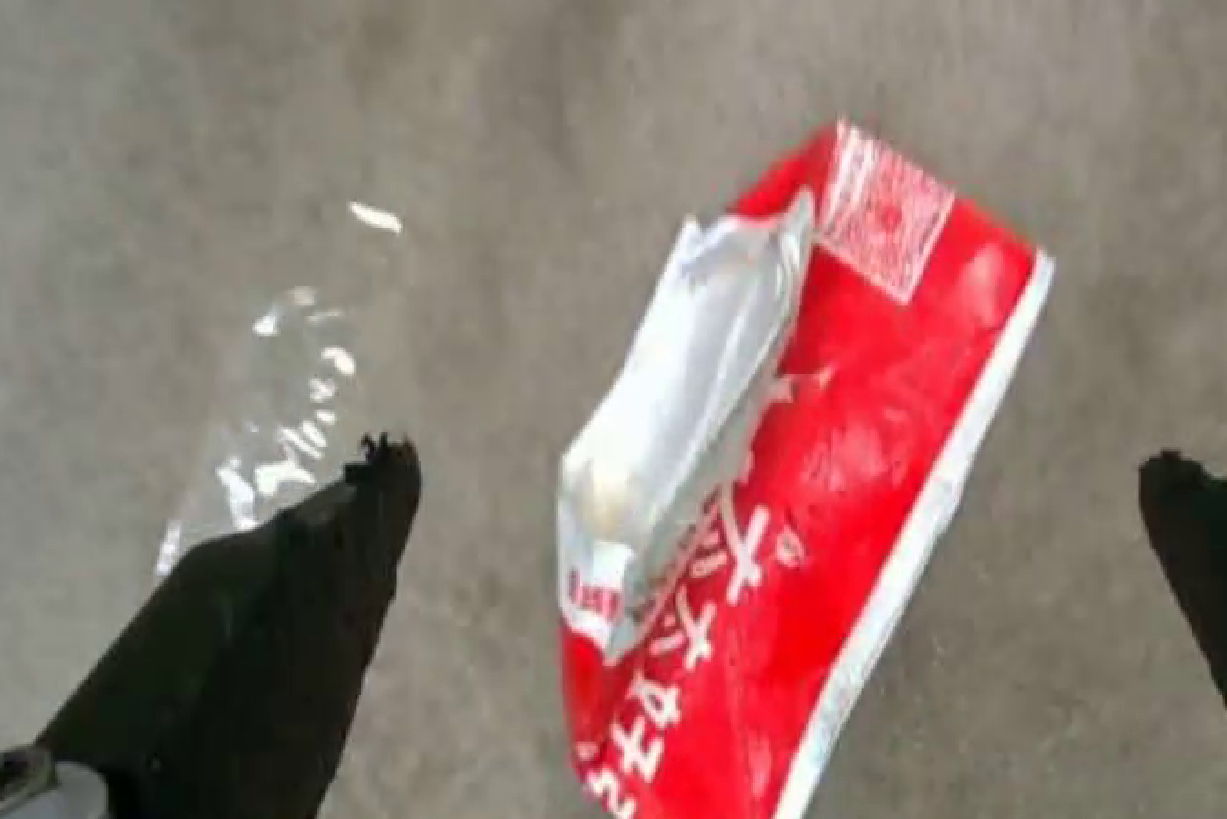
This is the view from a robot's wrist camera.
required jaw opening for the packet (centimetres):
9.8
